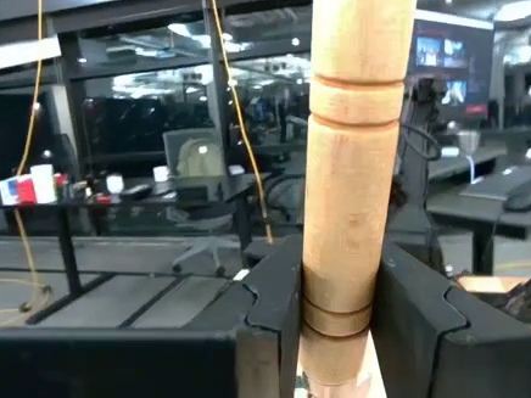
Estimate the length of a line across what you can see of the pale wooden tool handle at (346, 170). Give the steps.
Real size ≈ 1.7 cm
Endpoints: (307, 169), (391, 173)
Size in the image = √((391 − 307)² + (173 − 169)²) = 84 px
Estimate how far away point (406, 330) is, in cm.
7.5
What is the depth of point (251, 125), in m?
3.626
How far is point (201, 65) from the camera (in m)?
3.567
